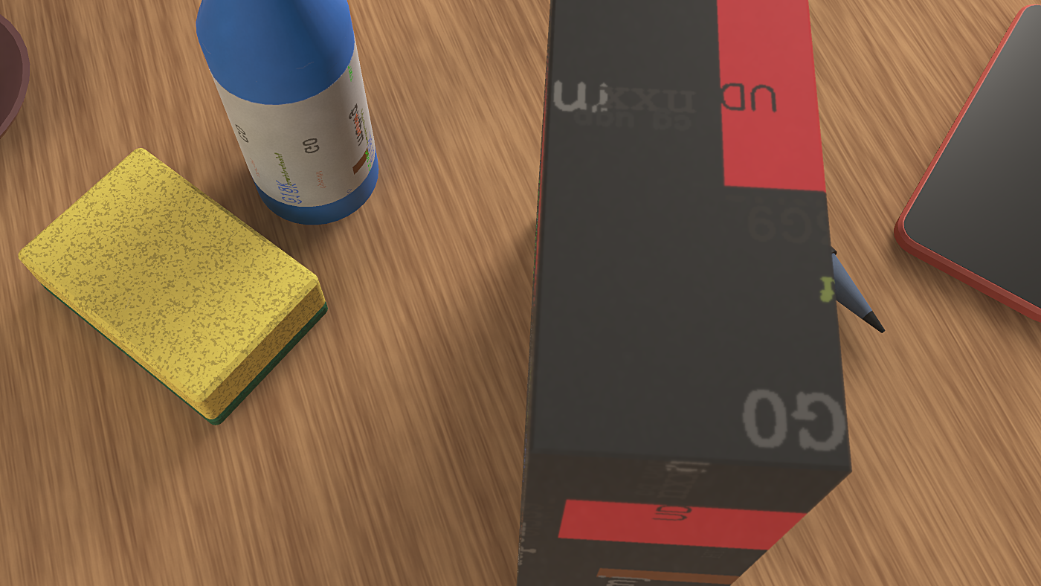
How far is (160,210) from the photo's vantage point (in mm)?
405

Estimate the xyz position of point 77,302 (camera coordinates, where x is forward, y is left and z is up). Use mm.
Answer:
(387, 167, -4)

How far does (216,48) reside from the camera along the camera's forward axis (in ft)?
1.138

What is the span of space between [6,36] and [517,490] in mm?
302

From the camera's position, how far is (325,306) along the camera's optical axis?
41.3 centimetres

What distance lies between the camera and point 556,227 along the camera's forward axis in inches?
8.44

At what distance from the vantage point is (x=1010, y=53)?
0.474m

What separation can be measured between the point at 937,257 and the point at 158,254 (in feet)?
1.030

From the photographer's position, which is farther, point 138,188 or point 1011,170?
point 1011,170

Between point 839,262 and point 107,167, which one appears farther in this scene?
point 107,167

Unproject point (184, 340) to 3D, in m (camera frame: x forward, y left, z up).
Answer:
(0.380, 0.124, -0.017)

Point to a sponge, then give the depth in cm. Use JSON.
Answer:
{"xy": [177, 283], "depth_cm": 39.1}

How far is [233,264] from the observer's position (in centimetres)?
39.5

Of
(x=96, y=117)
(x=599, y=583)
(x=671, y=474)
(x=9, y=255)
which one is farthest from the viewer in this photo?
(x=96, y=117)

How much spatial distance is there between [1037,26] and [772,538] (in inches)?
13.86

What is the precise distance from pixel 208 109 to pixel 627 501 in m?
0.317

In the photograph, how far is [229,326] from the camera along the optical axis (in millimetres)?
383

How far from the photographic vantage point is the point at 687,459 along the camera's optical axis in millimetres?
193
